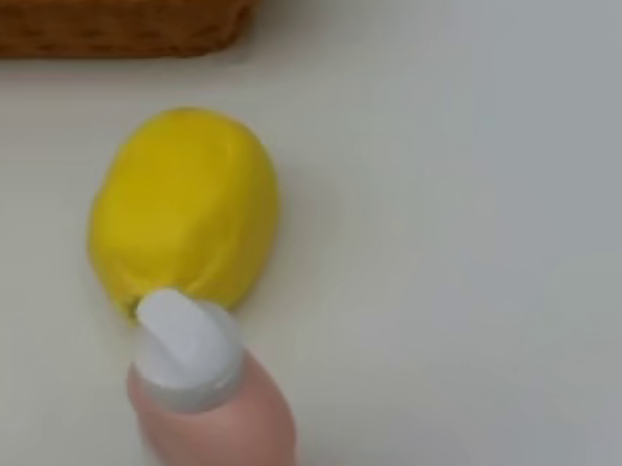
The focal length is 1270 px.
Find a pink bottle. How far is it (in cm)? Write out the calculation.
Location: (216, 416)
Edges: (148, 465), (293, 424)
Apparent size = √((293 - 148)² + (465 - 424)²) = 151 px
Physical size ≈ 4.3 cm
Depth = focal length × physical size / apparent size = 1270 × 4.3 / 151 = 36.2 cm
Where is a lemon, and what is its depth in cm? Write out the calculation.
Location: (186, 197)
Edges: (89, 221), (276, 201)
Apparent size = √((276 - 89)² + (221 - 201)²) = 188 px
Physical size ≈ 6.7 cm
Depth = focal length × physical size / apparent size = 1270 × 6.7 / 188 = 45.3 cm
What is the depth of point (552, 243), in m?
0.490
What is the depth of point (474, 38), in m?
0.566
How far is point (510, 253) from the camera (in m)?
0.488
